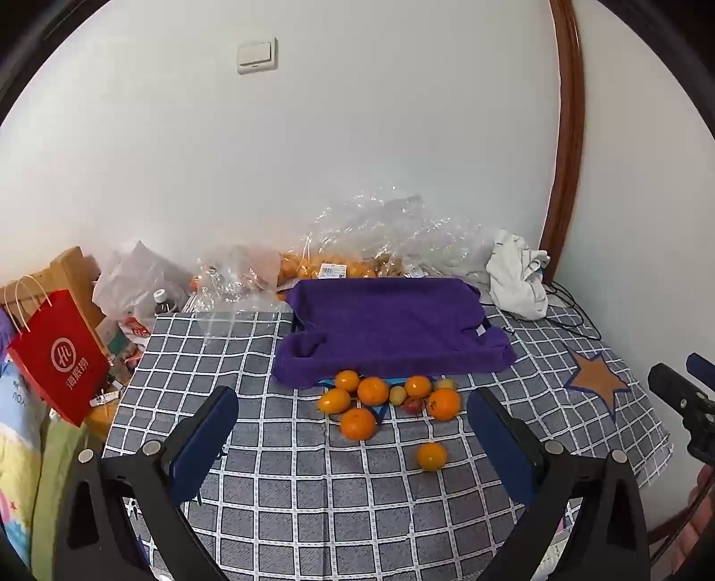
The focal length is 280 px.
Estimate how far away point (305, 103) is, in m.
0.46
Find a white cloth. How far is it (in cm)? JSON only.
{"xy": [515, 267], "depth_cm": 49.9}
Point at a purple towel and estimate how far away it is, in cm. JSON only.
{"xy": [383, 327], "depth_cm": 46.7}
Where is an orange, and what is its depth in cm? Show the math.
Location: (358, 424)
Edge pixels: (339, 424), (376, 424)
Size in pixels = 376 - 339 = 37 px
True size ≈ 4.2 cm
Distance from the camera = focal length × true size / size in pixels = 280 × 4.2 / 37 = 31.8 cm
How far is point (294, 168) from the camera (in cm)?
54.7
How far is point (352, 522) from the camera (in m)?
0.22
